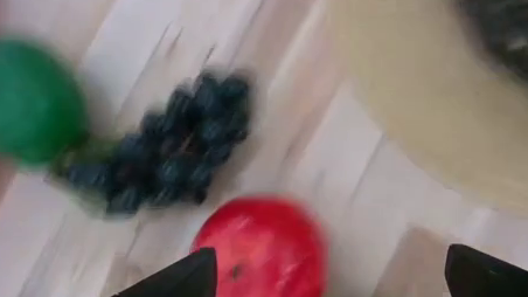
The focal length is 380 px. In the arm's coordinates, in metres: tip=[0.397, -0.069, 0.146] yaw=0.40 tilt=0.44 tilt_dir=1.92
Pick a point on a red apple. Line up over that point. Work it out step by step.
Red apple: pixel (262, 262)
Where the gripper would land: (312, 250)
Error right in the image ~ -0.026 m
Error up in the image ~ -0.006 m
Image right, in the arm's axes = (cos(yaw), sin(yaw)) = (cos(0.40), sin(0.40)) = (0.921, 0.389)
Image up, in the arm's axes = (-sin(yaw), cos(yaw)) = (-0.389, 0.921)
Move = error right * image right + error up * image up = -0.026 * (0.921, 0.389) + (-0.006) * (-0.389, 0.921) = (-0.022, -0.016) m
New position = tip + move = (0.397, -0.069) + (-0.022, -0.016) = (0.375, -0.085) m
Distance to move = sqrt((-0.022)**2 + (-0.016)**2) = 0.027 m
Lined up already (within 0.02 m)? 0.027 >= 0.02, so no
